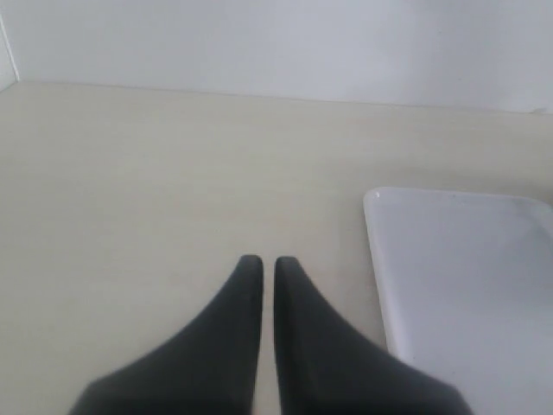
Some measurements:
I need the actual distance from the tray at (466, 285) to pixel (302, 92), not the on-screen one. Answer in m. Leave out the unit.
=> 0.419
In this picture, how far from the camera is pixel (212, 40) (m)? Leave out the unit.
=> 0.648
